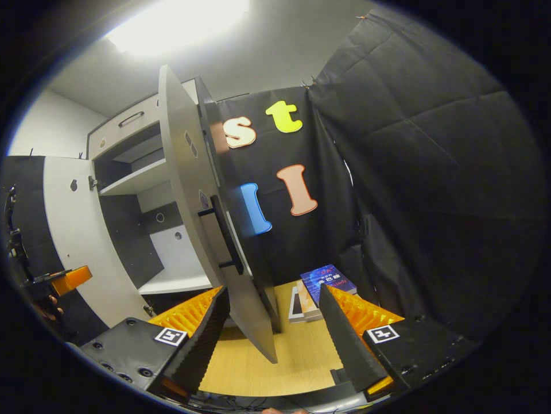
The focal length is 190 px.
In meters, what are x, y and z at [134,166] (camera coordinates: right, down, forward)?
(-0.642, -0.215, 0.644)

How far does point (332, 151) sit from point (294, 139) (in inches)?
9.76

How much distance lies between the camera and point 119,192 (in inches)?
22.72

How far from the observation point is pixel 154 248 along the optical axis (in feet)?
2.62

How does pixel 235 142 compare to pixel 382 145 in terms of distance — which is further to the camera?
pixel 235 142

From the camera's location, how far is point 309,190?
107.6 centimetres

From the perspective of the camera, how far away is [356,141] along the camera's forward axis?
790 millimetres

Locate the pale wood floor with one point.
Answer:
[301,351]

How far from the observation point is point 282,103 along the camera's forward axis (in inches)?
42.63

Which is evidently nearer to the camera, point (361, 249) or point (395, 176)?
point (395, 176)

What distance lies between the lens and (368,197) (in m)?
0.89

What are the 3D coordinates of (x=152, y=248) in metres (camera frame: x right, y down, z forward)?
(-0.641, 0.239, 0.785)

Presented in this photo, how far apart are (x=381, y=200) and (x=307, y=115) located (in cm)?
78.9

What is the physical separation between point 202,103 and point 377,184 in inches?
31.55

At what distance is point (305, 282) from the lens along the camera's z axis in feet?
2.42

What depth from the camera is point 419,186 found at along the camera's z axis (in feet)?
1.59

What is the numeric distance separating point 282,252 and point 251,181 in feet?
1.65

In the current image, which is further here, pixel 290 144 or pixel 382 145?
pixel 290 144
